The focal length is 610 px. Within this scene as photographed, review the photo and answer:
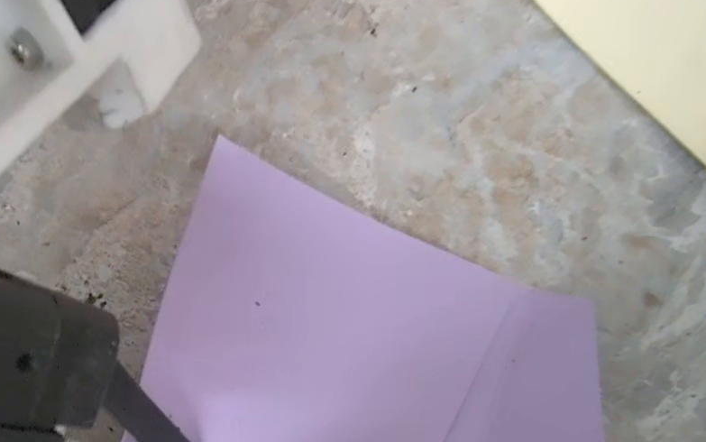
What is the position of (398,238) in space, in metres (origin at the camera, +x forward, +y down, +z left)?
(0.208, 0.007, -0.013)

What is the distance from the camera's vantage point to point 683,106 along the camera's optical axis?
0.230 meters

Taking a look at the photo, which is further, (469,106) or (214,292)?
(469,106)

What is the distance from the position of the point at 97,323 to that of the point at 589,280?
6.44 inches

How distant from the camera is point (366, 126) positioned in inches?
8.67

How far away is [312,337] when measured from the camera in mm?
193

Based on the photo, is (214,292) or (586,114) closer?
(214,292)

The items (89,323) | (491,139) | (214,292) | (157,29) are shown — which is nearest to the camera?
(89,323)

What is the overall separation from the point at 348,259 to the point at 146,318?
2.71 inches

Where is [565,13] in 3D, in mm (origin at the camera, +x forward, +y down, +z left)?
(238, -59, -66)

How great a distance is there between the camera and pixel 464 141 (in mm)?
222

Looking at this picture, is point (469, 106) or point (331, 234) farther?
point (469, 106)

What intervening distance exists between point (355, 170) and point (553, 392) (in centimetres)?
9.1

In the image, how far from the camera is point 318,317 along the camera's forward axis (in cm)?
19.6

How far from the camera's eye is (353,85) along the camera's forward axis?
0.225 metres

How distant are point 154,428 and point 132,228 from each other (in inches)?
2.86

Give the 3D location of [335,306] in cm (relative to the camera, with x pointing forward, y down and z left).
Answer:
(19.8, 2.7, 0.6)

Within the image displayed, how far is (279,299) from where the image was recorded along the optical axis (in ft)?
0.644

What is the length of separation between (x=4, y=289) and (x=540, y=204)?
175 millimetres

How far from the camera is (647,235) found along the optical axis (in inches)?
8.58

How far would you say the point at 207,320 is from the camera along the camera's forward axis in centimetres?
19.1

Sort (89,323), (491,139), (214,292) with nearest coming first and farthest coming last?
(89,323), (214,292), (491,139)

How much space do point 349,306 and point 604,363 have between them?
0.080 m
